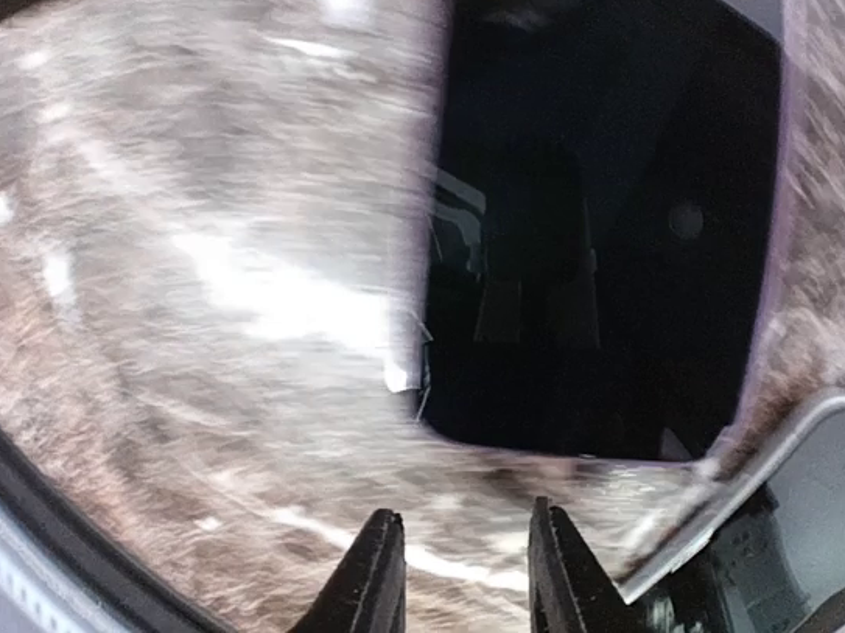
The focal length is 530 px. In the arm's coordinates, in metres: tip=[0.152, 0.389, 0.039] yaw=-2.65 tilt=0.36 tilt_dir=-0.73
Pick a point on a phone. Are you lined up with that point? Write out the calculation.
Phone: pixel (839, 507)
Going straight down, the gripper lands at: (484, 464)
Offset right in the image ≈ 0.093 m
Offset up in the image ≈ -0.012 m
Image right, in the arm's axes = (cos(yaw), sin(yaw)) = (cos(-2.65), sin(-2.65)) = (-0.882, -0.472)
Image up, in the arm's axes = (-sin(yaw), cos(yaw)) = (0.472, -0.882)
Move = offset right × image right + offset up × image up = 0.093 × (-0.882, -0.472) + (-0.012) × (0.472, -0.882) = (-0.088, -0.033) m
New position = tip + move = (0.152, 0.389) + (-0.088, -0.033) = (0.064, 0.356) m
Length of the move = √((-0.088)² + (-0.033)²) = 0.094 m
Lined up (within 0.02 m)? 0.094 ≥ 0.02, so no
